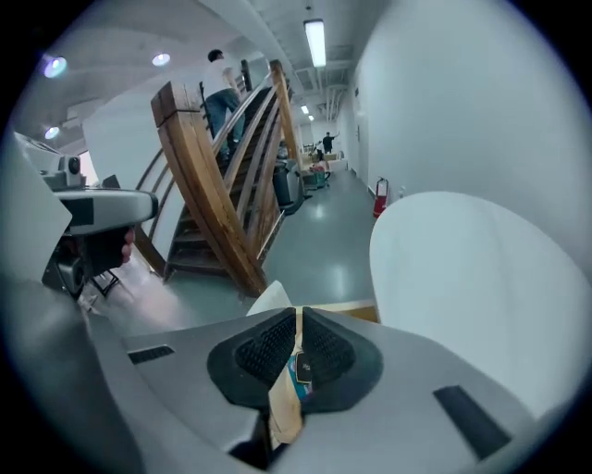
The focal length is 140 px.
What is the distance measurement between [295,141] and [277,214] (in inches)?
55.04

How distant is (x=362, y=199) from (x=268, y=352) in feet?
8.000

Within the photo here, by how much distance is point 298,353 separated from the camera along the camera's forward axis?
0.850 ft

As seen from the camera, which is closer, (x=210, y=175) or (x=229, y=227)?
(x=210, y=175)

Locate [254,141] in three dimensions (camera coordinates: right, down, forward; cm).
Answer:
(-45.0, -96.9, 119.3)

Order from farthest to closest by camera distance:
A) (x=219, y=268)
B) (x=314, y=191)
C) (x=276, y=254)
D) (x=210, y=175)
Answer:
1. (x=314, y=191)
2. (x=276, y=254)
3. (x=219, y=268)
4. (x=210, y=175)

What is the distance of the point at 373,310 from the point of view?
241 millimetres

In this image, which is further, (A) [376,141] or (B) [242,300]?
(A) [376,141]

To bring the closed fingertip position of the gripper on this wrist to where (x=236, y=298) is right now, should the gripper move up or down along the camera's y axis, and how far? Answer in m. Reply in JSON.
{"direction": "down", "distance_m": 0.437}

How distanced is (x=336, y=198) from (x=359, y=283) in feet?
5.574

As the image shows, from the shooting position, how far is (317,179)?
2.754 meters

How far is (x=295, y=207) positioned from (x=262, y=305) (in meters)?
1.981

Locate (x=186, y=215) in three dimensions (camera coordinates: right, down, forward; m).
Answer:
(-1.520, -0.314, 1.560)

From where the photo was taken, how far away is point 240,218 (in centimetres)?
87.6

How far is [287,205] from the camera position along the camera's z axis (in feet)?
6.526

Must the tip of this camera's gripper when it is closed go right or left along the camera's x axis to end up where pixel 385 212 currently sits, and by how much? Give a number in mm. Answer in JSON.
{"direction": "right", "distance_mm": 158}

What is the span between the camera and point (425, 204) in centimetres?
22.7

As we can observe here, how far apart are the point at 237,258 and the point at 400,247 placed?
792mm

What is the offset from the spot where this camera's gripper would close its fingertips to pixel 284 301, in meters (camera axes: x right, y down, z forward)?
(-0.021, 0.059, 0.131)

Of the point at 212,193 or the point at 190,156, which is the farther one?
the point at 212,193

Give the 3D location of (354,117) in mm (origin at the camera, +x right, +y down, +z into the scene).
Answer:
(1214, -2709, 2423)

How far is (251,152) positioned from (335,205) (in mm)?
1440

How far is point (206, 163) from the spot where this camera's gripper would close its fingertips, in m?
0.708

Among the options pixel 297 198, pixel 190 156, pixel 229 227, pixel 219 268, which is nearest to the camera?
pixel 190 156

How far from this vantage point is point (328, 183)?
3.087m

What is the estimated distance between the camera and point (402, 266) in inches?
5.38

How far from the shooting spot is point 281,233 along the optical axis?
172.5 centimetres
